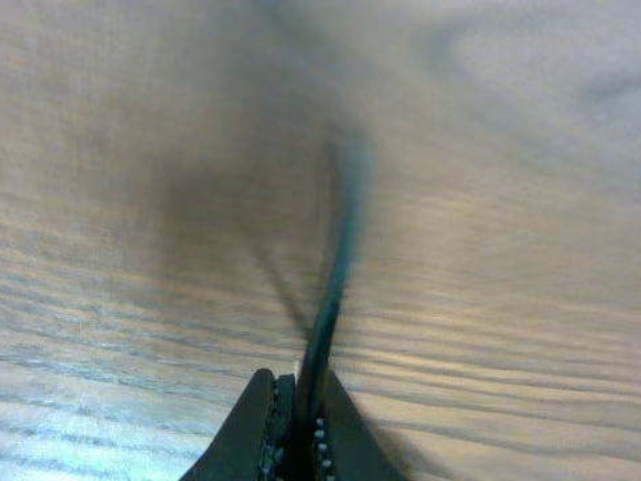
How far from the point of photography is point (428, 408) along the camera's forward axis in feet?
0.628

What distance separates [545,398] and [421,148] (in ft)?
0.436

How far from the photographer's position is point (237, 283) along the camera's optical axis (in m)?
0.171

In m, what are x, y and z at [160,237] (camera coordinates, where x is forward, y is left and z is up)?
(0.163, 0.061, 0.001)

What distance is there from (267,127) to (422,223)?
0.267ft

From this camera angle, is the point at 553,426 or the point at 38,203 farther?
the point at 553,426

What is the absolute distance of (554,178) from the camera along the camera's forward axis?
8.99 inches

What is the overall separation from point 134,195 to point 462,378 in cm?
16.1

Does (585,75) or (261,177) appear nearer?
(261,177)

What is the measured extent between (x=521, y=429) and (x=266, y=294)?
13.7 centimetres

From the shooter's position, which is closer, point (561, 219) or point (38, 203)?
point (38, 203)

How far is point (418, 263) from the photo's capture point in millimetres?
198

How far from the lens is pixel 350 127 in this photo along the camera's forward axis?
0.636ft

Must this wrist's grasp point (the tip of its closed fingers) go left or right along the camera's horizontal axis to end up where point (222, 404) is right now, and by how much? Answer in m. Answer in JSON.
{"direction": "left", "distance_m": 0.031}

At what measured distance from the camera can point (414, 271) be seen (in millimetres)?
196

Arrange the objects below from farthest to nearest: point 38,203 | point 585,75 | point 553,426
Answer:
point 585,75 → point 553,426 → point 38,203

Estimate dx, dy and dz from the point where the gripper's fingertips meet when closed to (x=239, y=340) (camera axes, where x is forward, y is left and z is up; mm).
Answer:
(74, 25, -5)

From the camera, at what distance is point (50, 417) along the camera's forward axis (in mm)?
145

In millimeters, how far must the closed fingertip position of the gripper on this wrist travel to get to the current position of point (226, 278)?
83

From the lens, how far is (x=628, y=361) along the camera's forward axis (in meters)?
0.231

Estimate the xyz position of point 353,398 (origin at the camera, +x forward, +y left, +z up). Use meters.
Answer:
(0.181, -0.013, -0.066)

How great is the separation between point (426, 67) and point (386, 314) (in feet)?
0.390

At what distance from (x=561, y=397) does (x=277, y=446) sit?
19.3cm

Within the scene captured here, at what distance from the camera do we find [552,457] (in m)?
0.210

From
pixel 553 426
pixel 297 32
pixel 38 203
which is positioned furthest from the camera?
pixel 553 426

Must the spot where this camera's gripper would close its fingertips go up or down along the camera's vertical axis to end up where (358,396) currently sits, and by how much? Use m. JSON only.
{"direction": "down", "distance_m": 0.031}

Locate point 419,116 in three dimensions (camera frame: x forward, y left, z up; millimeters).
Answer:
(206, -46, 58)
